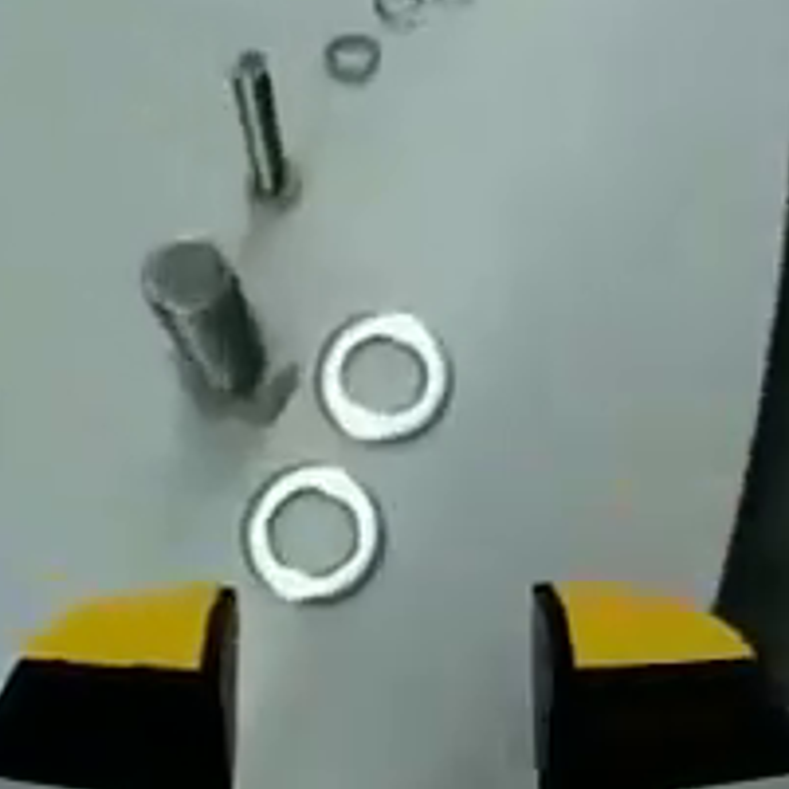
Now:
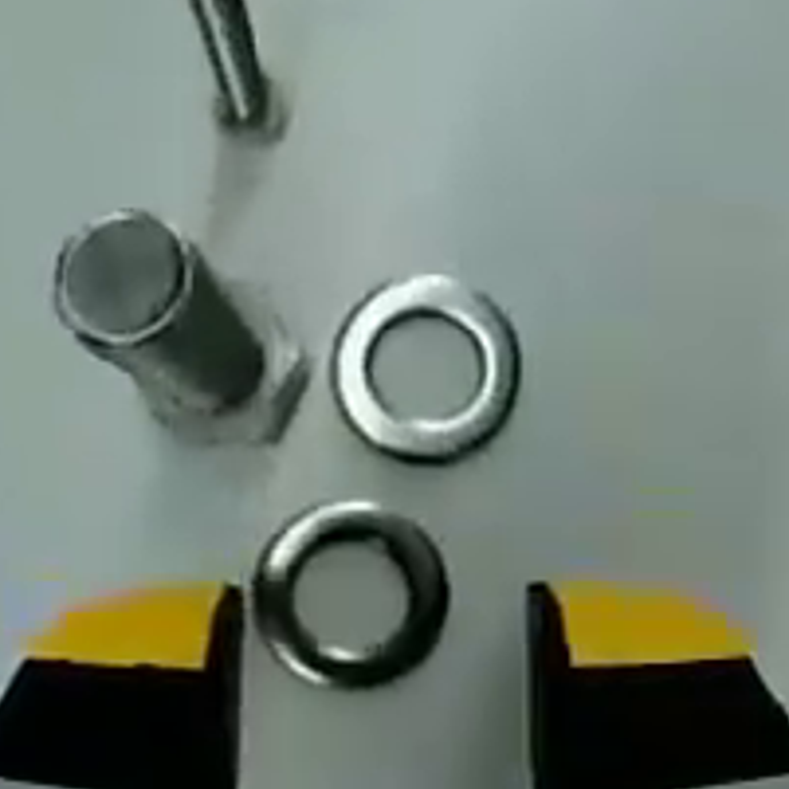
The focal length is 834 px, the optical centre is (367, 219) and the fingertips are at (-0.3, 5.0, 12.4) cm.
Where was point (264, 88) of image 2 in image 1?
[285, 169]
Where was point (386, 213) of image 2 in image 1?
[374, 271]
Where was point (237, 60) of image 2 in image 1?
[267, 150]
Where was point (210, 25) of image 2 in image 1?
[251, 127]
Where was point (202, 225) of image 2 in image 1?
[232, 265]
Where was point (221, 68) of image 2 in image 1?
[254, 155]
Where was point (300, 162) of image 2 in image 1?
[309, 228]
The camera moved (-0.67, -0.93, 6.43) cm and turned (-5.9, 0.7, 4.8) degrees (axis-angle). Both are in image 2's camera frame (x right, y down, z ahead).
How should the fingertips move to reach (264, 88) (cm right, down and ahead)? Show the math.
Same point in image 1: (285, 169)
Lens distortion: small
Corrected for the turn = (285, 169) rotated by (5.9, -0.7, -4.8) degrees = (266, 90)
Shift in x = 266 − 264 = 2 px, too small to triangulate
Depth ≈ 17.0 cm
Right of the camera = (x − centre x) × depth ÷ focal length = (264 − 367) × 17.0 ÷ 834 = -2.1 cm
Down from the camera = (y − centre y) × depth ÷ focal length = (88 − 219) × 17.0 ÷ 834 = -2.7 cm
From the fingertips = (right, down, depth) − fingertips = (-2.1, -2.7, 17.0) − (-0.3, 5.0, 12.4) = (-1.8, -7.7, 4.6) cm
If I closed now, would that point be between the fingertips? no
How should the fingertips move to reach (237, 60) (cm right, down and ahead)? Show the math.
Same point in image 1: (267, 150)
Lens distortion: too large to triangulate
Depth ≈ 15.5 cm
Right of the camera = (x − centre x) × depth ÷ focal length = (237 − 367) × 15.5 ÷ 834 = -2.4 cm
Down from the camera = (y − centre y) × depth ÷ focal length = (60 − 219) × 15.5 ÷ 834 = -3.0 cm
From the fingertips = (right, down, depth) − fingertips = (-2.4, -3.0, 15.5) − (-0.3, 5.0, 12.4) = (-2.1, -8.0, 3.1) cm
If I closed now, would that point be between the fingertips? no
